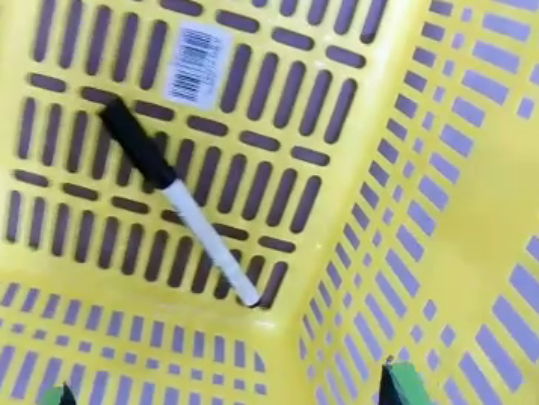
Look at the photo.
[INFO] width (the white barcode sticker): 2.5 cm
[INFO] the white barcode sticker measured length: 4.0 cm
